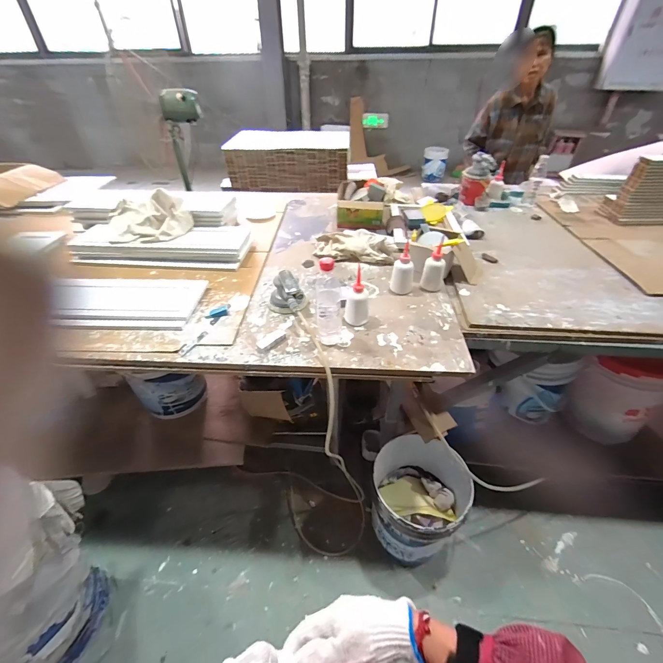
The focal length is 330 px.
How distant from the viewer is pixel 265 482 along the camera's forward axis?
1347 millimetres

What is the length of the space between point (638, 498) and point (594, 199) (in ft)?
4.28

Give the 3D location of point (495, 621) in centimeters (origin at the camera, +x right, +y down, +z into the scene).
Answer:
(51.8, 91.5, 104.8)

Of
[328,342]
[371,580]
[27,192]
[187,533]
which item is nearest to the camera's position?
[328,342]

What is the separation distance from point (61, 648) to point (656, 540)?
1921 millimetres

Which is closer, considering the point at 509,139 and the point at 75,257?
the point at 75,257

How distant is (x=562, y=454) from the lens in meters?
1.37

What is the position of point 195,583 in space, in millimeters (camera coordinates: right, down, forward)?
(-458, 850, 1122)

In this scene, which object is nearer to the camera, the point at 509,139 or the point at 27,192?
the point at 27,192

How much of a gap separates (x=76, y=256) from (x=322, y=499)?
47.67 inches

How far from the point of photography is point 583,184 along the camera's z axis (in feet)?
5.45

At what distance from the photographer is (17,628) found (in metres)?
0.76

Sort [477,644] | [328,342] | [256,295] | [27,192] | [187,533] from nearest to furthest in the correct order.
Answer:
[477,644] → [328,342] → [256,295] → [187,533] → [27,192]

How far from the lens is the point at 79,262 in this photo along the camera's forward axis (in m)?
1.05

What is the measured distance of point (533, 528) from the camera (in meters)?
1.24

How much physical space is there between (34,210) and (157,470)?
1.29 metres

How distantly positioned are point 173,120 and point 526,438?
2219 mm

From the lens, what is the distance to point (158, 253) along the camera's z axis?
1123mm

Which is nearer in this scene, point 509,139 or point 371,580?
point 371,580

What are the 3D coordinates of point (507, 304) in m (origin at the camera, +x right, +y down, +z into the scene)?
(0.532, -0.081, 1.003)

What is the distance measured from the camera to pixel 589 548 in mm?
1167

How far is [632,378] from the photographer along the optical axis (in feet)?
3.64

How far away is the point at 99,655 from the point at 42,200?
1.71m
